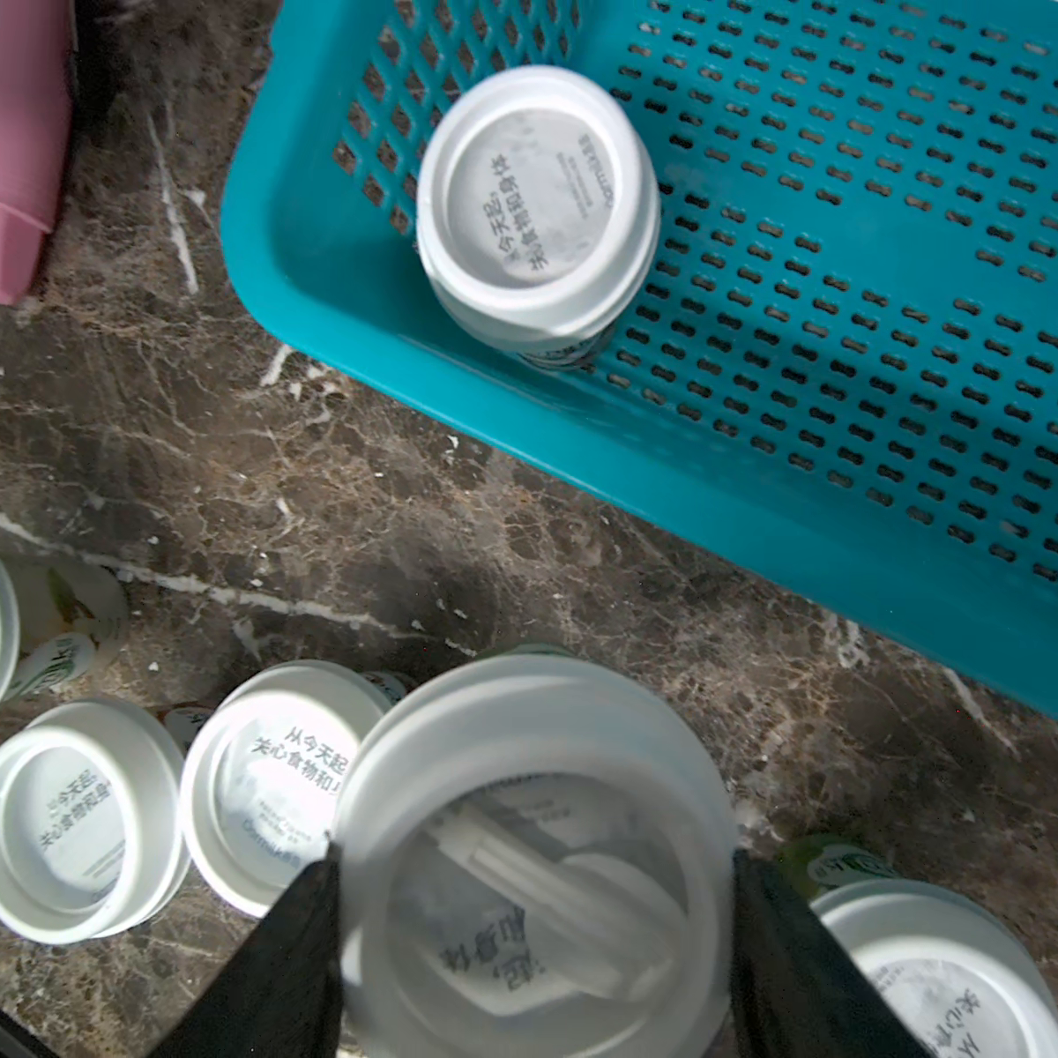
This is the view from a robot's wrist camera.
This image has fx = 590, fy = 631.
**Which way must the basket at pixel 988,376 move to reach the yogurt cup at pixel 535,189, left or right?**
Left.

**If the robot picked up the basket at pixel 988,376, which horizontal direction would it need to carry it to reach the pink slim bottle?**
Left.

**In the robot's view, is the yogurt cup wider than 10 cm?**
No.

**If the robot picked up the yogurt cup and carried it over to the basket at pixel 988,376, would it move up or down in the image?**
Down.

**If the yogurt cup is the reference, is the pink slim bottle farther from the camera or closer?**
Farther.

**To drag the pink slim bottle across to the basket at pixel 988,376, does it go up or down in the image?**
Down.

